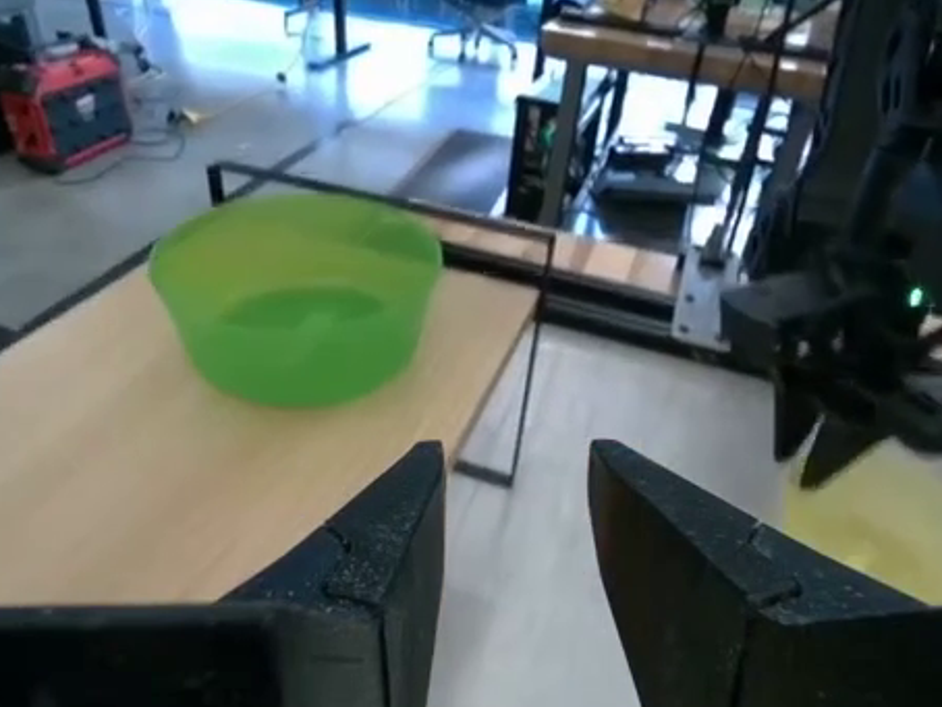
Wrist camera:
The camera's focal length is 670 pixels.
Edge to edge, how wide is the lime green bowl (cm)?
I'd put it at 9.7 centimetres.

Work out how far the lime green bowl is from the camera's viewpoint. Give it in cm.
It's about 31.9 centimetres away.

